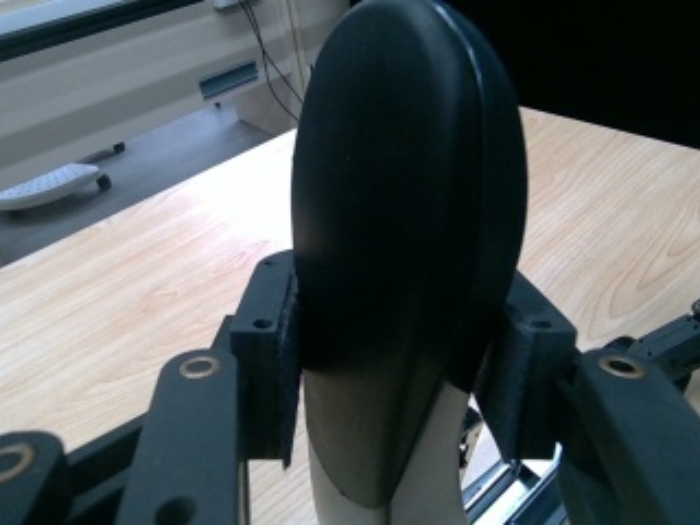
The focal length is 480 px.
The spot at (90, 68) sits 129 centimeters from the camera.
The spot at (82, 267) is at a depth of 47 centimeters.
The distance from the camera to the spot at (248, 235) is 47 centimeters.
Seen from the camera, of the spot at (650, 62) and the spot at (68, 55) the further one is the spot at (68, 55).
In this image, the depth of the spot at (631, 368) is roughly 7 centimeters.
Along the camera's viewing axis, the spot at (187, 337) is 38 centimeters out.
